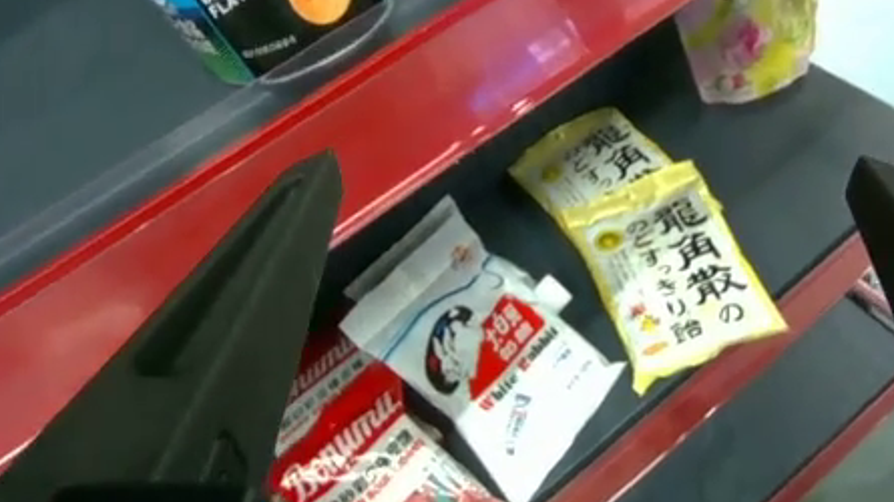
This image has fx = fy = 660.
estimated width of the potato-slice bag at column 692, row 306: 12.5 centimetres
